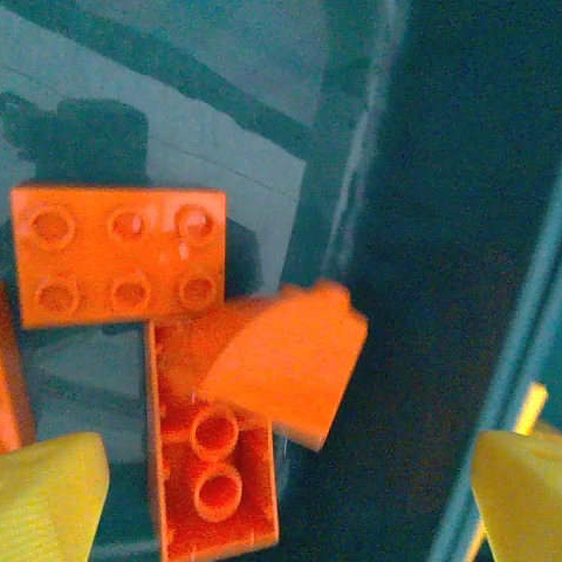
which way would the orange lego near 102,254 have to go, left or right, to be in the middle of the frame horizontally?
Right.
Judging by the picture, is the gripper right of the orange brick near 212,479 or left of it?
Right.
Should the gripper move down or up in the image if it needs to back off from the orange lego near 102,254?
Down.
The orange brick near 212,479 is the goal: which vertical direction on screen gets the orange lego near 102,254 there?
Down.
